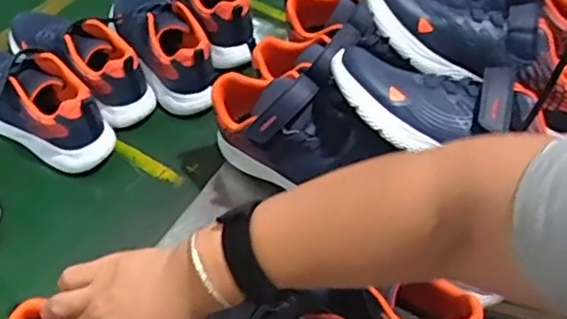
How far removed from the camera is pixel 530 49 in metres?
0.60

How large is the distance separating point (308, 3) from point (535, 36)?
1.001ft

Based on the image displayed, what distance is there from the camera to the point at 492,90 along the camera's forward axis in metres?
0.56

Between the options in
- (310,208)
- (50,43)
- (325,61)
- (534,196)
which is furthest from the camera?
(50,43)

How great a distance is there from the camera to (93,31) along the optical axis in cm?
78.4

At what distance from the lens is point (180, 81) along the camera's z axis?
2.530 ft

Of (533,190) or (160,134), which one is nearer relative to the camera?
(533,190)

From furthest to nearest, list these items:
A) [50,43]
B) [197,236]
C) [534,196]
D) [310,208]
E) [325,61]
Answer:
[50,43]
[325,61]
[197,236]
[310,208]
[534,196]

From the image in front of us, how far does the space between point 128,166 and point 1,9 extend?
0.57 meters

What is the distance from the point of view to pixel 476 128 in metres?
0.54

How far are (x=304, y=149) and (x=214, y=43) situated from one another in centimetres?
30.9

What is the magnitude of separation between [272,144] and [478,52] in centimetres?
21.3

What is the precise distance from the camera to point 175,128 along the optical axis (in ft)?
2.63

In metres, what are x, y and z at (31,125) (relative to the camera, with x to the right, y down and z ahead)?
(-0.301, -0.041, 0.701)

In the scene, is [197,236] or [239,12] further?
[239,12]

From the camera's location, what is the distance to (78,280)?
1.422ft

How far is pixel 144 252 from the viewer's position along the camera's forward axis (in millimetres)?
437

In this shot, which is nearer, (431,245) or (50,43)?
(431,245)

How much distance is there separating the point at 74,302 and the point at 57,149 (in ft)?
1.06

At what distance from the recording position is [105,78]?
73.3 cm

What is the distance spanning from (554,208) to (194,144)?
54.9 centimetres

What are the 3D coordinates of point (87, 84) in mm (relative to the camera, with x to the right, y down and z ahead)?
(-244, -94, 740)

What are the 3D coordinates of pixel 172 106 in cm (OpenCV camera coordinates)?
(-14.7, -7.0, 79.5)
